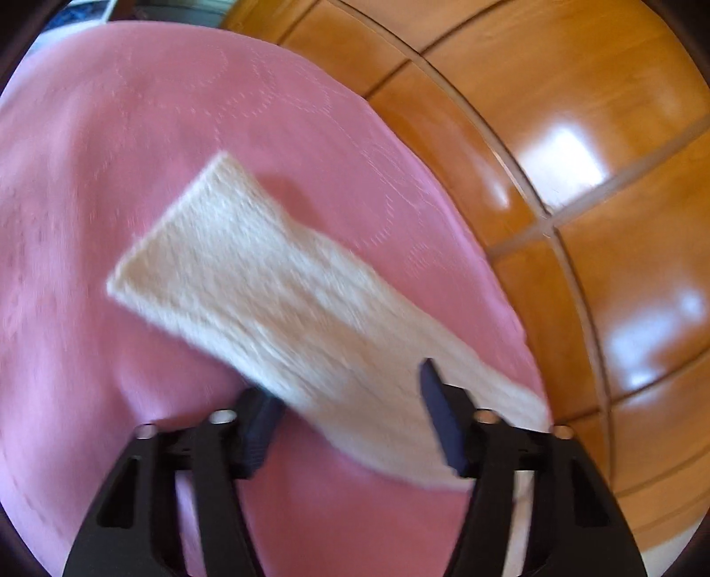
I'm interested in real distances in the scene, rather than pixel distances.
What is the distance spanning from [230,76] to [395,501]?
360 millimetres

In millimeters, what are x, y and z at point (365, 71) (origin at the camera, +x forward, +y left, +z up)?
(433, -19, 471)

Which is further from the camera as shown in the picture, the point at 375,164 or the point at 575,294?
the point at 575,294

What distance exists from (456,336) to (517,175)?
1.023ft

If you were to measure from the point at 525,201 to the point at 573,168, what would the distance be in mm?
109

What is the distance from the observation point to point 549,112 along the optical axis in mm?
284

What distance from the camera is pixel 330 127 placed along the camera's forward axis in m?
0.246

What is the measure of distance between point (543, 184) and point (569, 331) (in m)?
0.260

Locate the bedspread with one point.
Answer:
(111, 133)

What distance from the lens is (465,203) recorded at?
433mm

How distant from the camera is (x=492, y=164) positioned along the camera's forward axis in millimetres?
381

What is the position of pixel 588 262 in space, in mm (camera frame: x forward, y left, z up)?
(331, -381, 57)

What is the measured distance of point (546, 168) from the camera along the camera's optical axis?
328mm

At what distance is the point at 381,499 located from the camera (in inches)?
5.01

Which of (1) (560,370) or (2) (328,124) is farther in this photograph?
(1) (560,370)

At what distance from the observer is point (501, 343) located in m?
0.327

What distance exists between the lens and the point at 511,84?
30.1 cm
